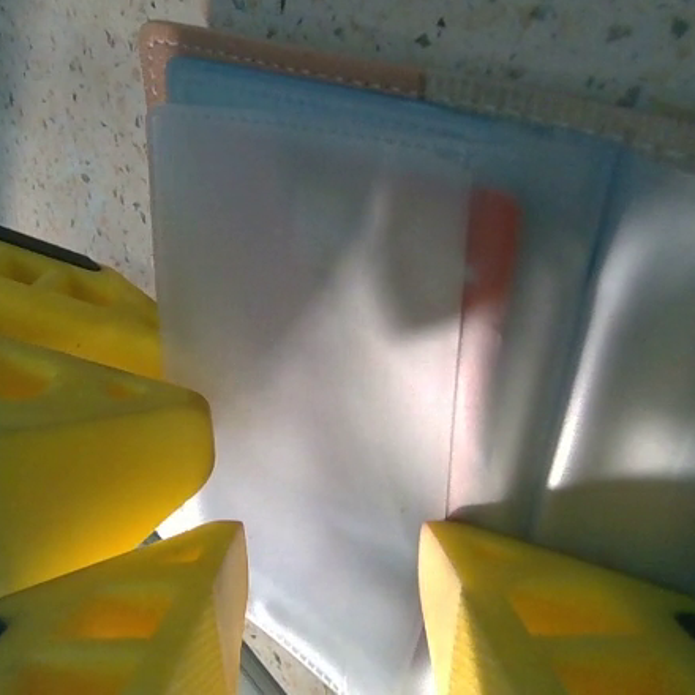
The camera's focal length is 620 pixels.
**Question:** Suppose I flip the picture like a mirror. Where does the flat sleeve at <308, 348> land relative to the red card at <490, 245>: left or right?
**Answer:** right

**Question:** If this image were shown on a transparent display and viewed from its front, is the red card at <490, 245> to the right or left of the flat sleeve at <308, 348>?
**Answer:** right

